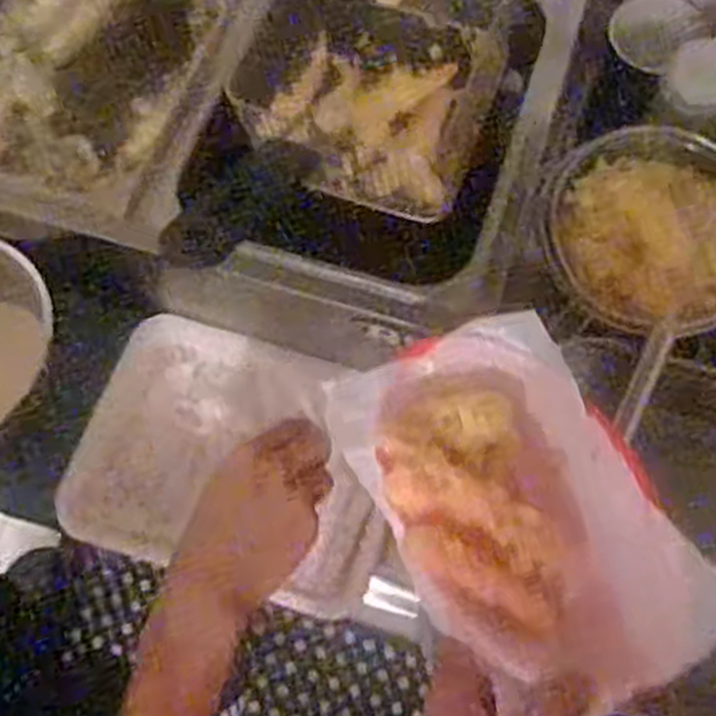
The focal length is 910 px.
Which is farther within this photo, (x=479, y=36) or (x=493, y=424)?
(x=479, y=36)

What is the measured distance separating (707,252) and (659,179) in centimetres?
7.5

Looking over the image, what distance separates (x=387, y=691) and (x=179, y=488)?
358 millimetres

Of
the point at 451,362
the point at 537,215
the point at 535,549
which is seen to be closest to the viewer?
the point at 535,549

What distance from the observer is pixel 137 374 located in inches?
32.34

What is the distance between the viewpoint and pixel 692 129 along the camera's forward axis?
0.752m

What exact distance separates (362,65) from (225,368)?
294mm

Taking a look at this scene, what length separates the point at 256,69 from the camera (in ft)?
2.386

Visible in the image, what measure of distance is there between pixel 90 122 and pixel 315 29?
0.729ft

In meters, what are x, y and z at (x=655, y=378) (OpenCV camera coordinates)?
(0.240, 0.015, 0.725)

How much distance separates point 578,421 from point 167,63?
20.75 inches

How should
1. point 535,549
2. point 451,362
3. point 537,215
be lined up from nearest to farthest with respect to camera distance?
point 535,549 → point 451,362 → point 537,215

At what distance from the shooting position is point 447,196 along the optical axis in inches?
28.29

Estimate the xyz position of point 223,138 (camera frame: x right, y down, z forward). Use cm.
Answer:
(-10.7, -17.7, 72.2)

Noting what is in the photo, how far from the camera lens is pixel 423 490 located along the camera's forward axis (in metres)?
0.507

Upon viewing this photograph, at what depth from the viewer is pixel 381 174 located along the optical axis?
71.4cm

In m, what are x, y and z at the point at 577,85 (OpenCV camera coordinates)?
(0.190, -0.237, 0.758)

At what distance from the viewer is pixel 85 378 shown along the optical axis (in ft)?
2.665

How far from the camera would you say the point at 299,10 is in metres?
0.760

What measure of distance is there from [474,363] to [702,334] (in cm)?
26.2

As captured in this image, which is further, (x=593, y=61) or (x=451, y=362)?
(x=593, y=61)

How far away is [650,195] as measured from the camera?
29.45 inches

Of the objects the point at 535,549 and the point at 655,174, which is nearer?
the point at 535,549
